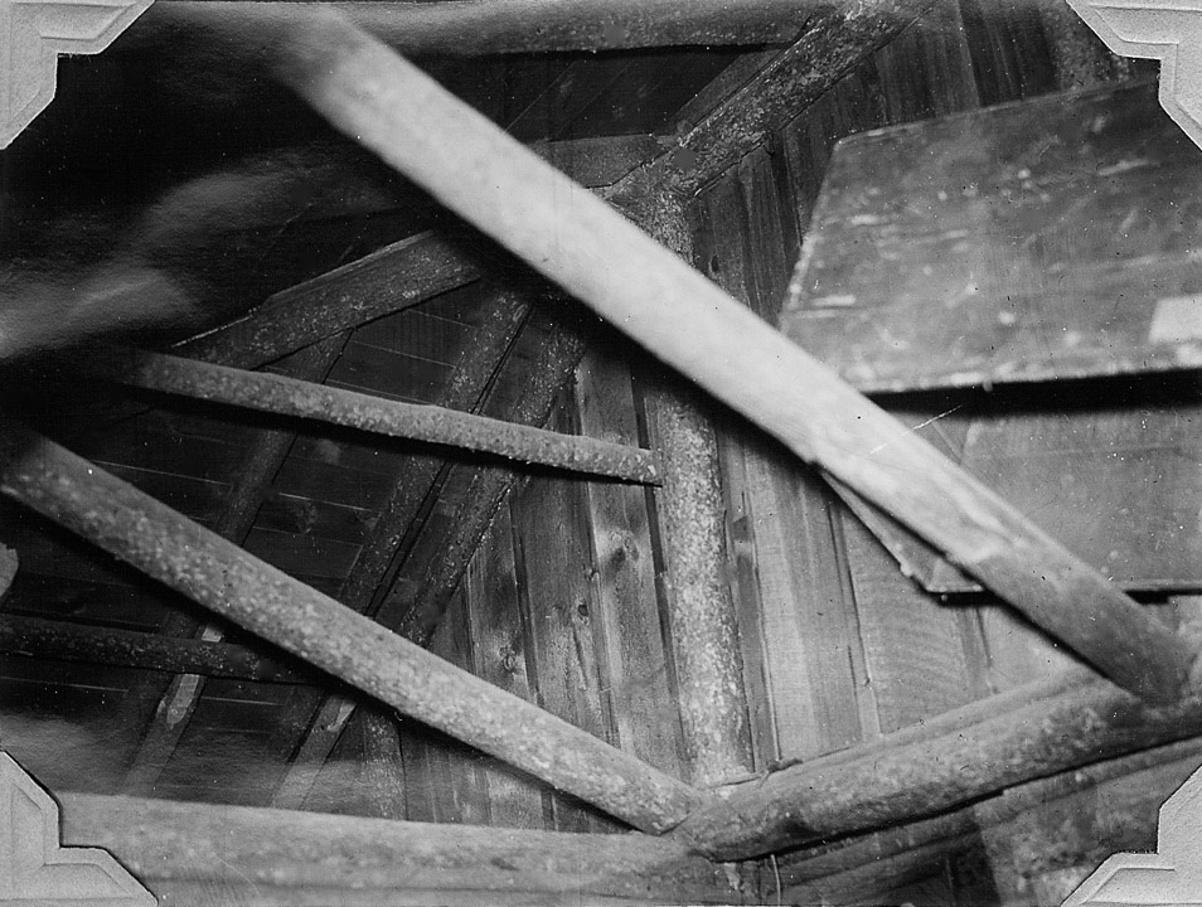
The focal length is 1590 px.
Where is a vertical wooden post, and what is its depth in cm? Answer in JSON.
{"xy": [694, 553], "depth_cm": 449.3}
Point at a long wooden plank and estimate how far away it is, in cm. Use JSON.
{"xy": [712, 340], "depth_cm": 330.3}
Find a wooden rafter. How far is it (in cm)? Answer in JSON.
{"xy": [381, 417], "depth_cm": 455.6}
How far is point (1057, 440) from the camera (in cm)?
354.1
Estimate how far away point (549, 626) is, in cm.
501.0
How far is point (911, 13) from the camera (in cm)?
406.7
